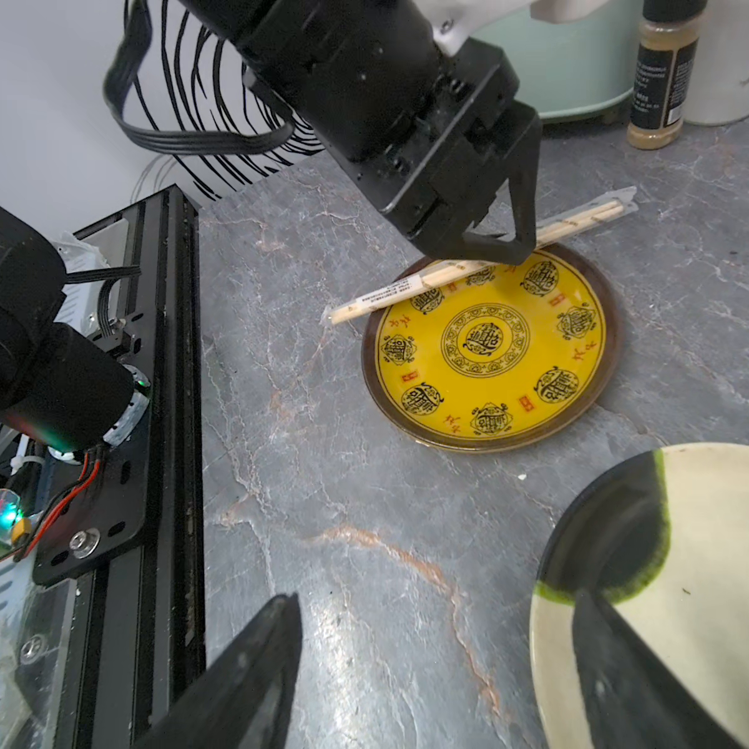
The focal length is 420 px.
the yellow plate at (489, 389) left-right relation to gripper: right
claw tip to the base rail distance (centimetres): 25.8
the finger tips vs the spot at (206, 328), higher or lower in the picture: lower
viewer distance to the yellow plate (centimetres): 23.8
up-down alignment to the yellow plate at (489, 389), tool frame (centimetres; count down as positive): 2.7
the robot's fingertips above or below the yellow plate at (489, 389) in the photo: below
